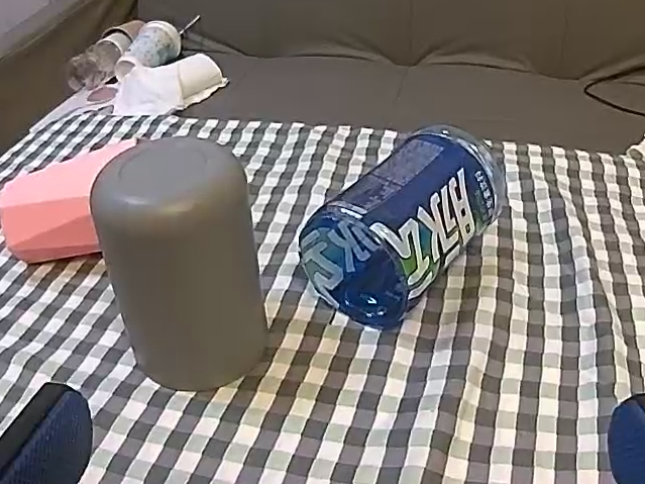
(1) dist the blue bottle near column 384, row 237 to the pink box near column 41, row 205? Round it.
Solution: 20 cm
(2) Determine the length of the blue bottle. Round it.
Solution: 12 cm
(3) Jaw opening for the blue bottle? Round it.
Solution: 6 cm
(4) which is nearer, the pink box or the blue bottle
Solution: the blue bottle
